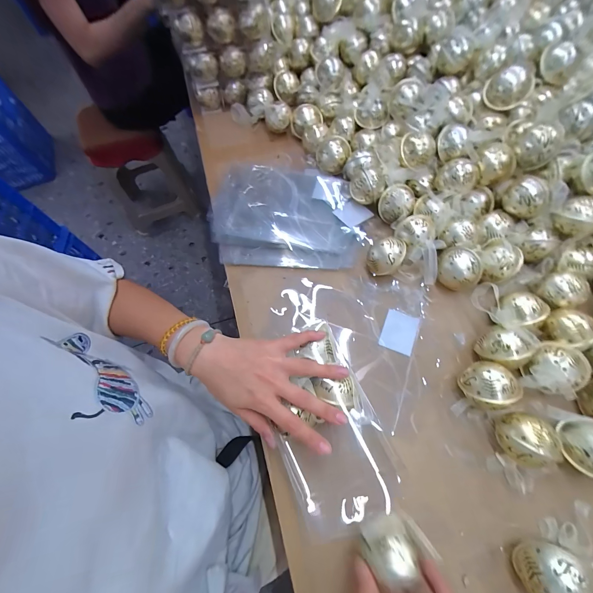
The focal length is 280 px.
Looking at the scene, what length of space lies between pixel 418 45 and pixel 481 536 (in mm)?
750

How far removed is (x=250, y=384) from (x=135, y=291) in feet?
0.668

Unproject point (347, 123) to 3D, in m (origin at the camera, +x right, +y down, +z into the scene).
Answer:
(0.095, -0.321, 0.514)

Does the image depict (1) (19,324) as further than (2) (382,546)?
No

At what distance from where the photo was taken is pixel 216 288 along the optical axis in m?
1.367

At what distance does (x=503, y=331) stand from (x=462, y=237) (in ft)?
0.461

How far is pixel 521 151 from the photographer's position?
1.282ft

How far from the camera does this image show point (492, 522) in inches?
11.85

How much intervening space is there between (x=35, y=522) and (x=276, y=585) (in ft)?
3.407

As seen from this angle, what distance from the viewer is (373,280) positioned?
0.434 meters

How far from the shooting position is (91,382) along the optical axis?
0.762 feet

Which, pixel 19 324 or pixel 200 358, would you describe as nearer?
pixel 19 324

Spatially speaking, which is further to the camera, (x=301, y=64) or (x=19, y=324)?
(x=301, y=64)

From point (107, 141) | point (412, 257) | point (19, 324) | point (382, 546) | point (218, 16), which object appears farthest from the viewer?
point (107, 141)

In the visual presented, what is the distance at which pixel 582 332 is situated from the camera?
12.94 inches

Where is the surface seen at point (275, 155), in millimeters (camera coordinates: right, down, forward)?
(-42, -285, 561)

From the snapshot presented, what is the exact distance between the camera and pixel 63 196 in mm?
1794

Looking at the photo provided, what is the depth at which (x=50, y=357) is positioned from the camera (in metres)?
0.220

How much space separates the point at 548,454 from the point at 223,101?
0.813 metres

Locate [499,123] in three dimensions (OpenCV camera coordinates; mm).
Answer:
(314, -267, 428)

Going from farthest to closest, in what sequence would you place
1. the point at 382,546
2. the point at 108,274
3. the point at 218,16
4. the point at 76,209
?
the point at 76,209 > the point at 218,16 > the point at 108,274 > the point at 382,546

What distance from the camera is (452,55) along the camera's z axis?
443 mm

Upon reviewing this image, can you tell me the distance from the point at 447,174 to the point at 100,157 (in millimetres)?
1344
